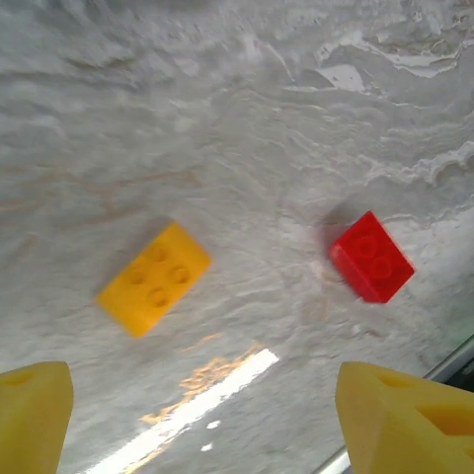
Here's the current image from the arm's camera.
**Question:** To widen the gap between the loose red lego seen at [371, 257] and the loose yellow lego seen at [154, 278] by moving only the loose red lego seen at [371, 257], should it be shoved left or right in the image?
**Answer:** Right

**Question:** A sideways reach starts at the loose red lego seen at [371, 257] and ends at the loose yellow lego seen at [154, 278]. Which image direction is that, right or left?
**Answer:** Left

